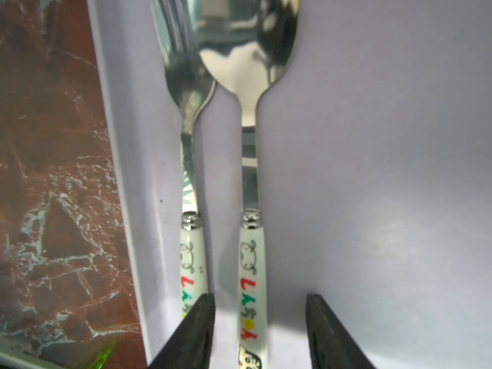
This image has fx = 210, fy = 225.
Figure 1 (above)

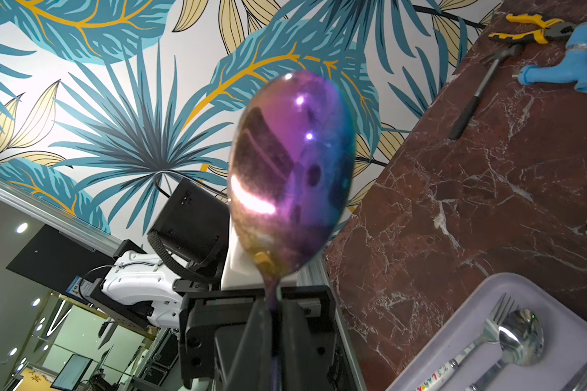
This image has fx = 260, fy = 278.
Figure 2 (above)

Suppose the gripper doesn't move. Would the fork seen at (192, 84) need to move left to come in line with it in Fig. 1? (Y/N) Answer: N
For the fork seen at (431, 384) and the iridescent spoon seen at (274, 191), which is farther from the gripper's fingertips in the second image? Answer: fork
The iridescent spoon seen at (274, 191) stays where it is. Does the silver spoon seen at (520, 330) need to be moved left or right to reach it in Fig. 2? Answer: left
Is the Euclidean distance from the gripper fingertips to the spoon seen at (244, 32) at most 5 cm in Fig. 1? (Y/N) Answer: N
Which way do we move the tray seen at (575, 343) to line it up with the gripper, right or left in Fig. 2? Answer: left
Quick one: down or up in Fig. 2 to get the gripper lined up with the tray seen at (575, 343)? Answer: down
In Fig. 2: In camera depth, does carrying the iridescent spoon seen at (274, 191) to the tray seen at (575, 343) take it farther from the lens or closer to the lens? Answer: farther
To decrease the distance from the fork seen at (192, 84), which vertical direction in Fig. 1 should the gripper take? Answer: up
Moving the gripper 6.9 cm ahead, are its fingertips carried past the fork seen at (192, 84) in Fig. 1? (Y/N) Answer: Y
